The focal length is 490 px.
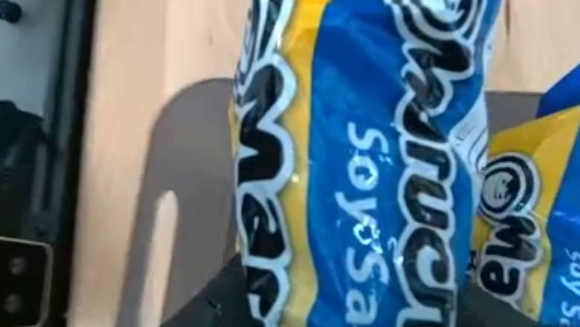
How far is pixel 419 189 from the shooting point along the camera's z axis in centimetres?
6.4

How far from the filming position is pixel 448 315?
0.201 ft

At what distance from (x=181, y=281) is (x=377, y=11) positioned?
0.678 feet

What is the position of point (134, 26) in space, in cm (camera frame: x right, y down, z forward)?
(-9.3, -8.2, 29.1)

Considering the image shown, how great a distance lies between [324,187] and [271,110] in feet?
0.04

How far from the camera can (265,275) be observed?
6.5cm

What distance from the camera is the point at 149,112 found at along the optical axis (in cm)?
27.4

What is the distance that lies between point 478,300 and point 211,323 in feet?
0.13

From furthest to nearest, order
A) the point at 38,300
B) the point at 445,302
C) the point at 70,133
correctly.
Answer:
1. the point at 70,133
2. the point at 38,300
3. the point at 445,302

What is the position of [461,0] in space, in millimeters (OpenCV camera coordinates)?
(24, -22, 69)

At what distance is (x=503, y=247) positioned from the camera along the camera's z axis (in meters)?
0.13

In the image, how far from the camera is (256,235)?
67mm

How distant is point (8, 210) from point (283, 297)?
22.1cm

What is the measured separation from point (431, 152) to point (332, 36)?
20 mm

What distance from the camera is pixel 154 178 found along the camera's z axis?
26.3cm

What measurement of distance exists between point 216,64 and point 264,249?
222 mm

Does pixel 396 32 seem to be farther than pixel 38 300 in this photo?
No

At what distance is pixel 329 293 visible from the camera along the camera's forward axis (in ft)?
0.20

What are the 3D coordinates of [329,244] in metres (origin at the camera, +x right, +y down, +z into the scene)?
(0.005, 0.010, 0.062)

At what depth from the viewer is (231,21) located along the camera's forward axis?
279 millimetres

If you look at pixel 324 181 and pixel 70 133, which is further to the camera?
pixel 70 133

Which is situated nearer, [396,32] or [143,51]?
[396,32]

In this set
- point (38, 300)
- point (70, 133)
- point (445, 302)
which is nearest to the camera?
point (445, 302)
